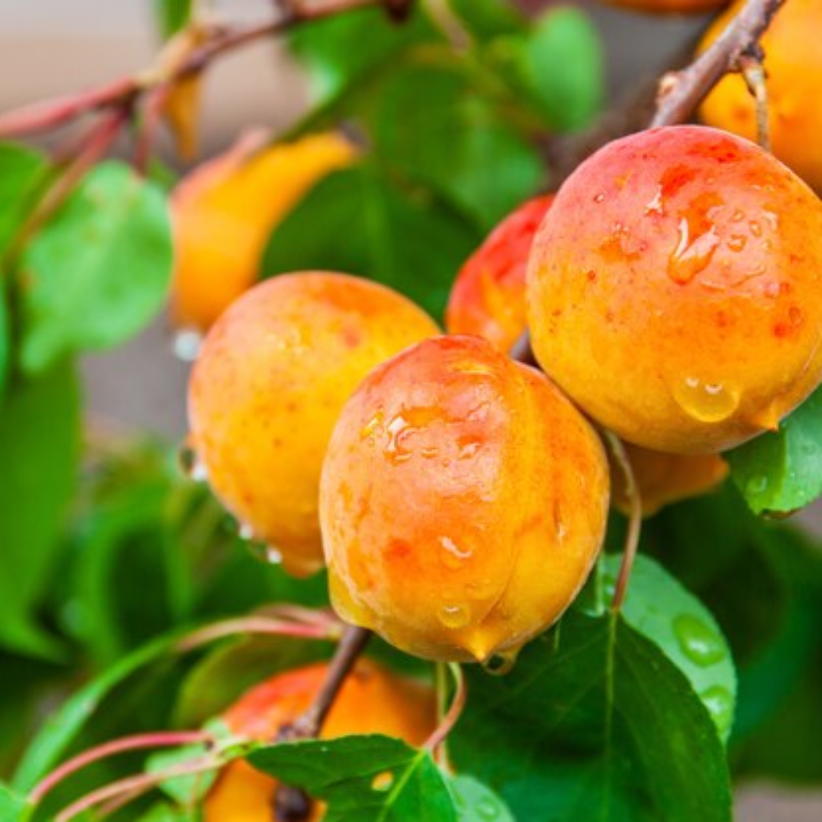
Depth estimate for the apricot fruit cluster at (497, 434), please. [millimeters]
355
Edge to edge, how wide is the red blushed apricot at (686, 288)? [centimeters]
4.5
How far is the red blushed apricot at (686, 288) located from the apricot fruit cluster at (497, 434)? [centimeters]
3.3
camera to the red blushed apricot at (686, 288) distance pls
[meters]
0.350
